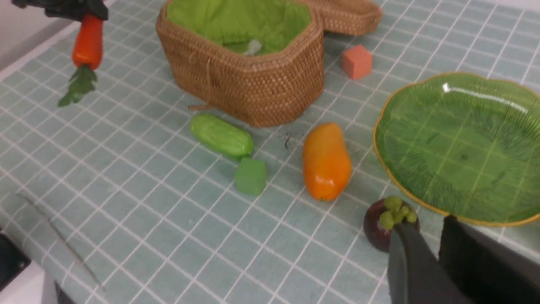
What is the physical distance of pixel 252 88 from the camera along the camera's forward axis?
1.779 feet

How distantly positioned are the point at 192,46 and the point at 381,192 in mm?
343

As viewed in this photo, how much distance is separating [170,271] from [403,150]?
36.1 cm

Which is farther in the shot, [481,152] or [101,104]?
[101,104]

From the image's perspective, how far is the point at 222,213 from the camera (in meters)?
0.53

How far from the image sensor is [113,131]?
0.66 meters

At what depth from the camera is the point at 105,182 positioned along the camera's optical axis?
58.9 centimetres

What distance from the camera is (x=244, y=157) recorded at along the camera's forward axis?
1.902 ft

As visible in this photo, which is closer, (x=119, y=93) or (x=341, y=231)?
(x=341, y=231)

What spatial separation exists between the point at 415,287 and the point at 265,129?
21.42 inches

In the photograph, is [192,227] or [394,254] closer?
[394,254]

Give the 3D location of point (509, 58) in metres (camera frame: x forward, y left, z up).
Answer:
(0.644, -0.388, 0.168)

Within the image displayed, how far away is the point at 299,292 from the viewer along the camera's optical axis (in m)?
0.45

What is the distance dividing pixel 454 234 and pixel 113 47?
2.799ft

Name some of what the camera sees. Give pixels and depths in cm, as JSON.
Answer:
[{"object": "pepper", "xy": [87, 42], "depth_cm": 53.3}, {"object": "basket", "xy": [253, 84], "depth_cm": 53.7}, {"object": "mangosteen", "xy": [382, 225], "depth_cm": 43.5}]

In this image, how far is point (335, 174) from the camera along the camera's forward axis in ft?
1.60

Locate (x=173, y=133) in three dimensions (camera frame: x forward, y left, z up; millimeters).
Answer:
(634, 174, 42)

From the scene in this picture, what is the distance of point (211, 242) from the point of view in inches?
19.87
